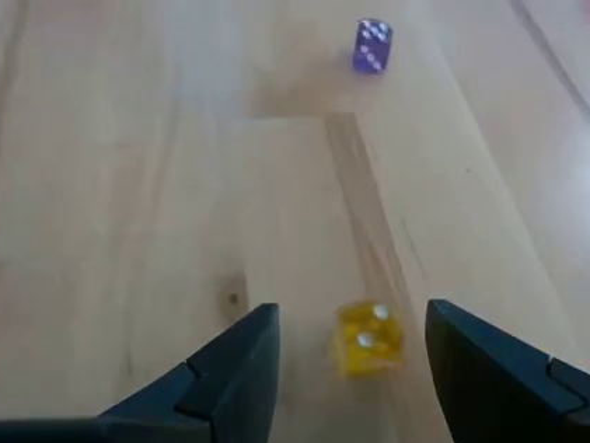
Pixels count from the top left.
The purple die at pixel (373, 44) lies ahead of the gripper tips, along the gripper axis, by 0.091 m.
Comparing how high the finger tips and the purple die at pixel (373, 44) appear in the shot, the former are lower.
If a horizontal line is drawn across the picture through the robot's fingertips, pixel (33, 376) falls below it.
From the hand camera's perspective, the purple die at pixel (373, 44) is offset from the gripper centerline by 0.068 m up.
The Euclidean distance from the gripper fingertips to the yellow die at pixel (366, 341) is 0.006 m.
